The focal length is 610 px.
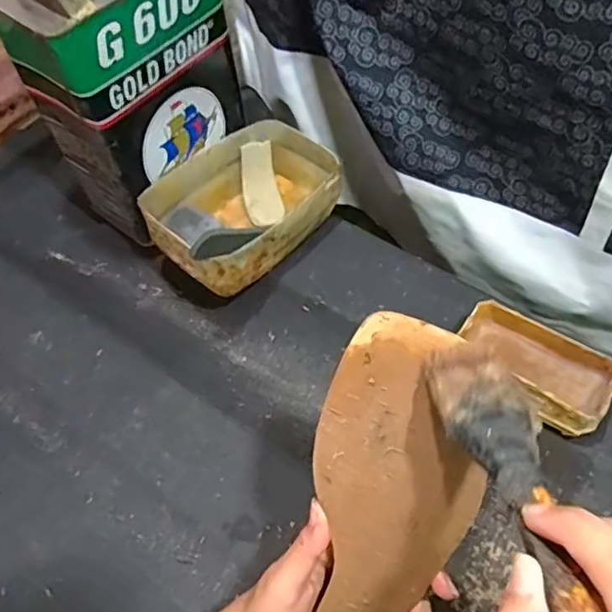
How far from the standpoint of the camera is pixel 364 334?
0.991 ft

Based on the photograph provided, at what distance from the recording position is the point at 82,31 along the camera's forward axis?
45.4cm

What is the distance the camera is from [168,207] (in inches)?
23.80

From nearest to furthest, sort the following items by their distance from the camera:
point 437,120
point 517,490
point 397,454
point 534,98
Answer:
point 517,490
point 397,454
point 534,98
point 437,120

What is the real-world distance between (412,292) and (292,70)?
38.6 centimetres

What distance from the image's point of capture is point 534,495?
223mm

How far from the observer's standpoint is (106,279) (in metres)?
0.661

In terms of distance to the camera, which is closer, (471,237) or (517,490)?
(517,490)

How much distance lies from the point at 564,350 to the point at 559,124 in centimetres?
23.7

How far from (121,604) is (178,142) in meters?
0.394

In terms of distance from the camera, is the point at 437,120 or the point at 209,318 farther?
the point at 437,120

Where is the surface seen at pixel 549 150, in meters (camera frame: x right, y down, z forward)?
(0.251, -0.160, 0.620)

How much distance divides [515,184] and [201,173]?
347 mm

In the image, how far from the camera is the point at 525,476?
0.229m

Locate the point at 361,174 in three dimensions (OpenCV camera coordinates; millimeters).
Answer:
(85, -199, 924)

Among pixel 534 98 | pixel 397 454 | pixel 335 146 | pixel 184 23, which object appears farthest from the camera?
pixel 335 146

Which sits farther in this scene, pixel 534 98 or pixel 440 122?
pixel 440 122

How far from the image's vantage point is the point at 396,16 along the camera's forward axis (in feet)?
2.140

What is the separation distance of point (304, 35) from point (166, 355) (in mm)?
437

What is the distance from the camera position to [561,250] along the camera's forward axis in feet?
2.264

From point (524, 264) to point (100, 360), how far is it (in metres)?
0.489

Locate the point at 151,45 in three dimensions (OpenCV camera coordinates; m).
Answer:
(-0.124, -0.210, 0.501)

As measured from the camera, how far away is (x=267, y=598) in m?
0.328
